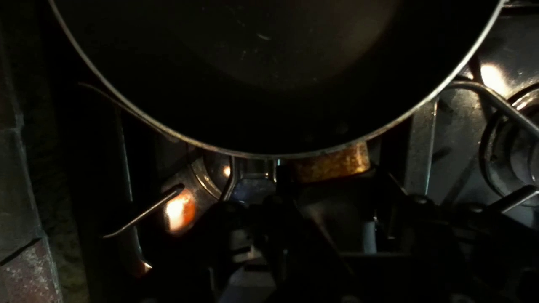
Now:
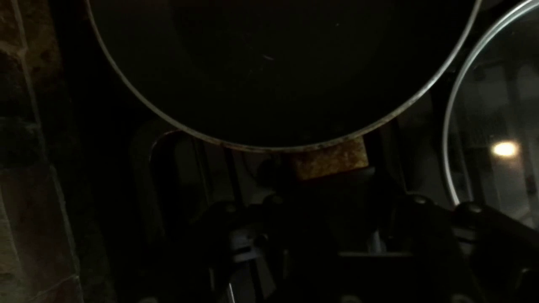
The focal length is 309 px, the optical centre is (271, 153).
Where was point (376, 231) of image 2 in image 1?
moved
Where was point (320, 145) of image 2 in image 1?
moved
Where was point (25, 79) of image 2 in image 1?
out of view
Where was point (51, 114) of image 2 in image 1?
out of view
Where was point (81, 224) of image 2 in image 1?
out of view
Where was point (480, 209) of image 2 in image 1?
on the gripper
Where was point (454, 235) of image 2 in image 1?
on the gripper
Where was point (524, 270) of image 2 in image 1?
on the gripper
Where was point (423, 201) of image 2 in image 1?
on the gripper
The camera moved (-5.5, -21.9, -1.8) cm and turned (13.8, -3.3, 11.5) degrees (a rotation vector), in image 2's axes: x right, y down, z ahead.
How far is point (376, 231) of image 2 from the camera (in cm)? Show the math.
Match in image 1: it moved, so can't triangulate
Depth ≈ 14.4 cm
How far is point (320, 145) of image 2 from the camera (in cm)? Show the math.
Match in image 1: it moved, so can't triangulate
Depth ≈ 14.0 cm
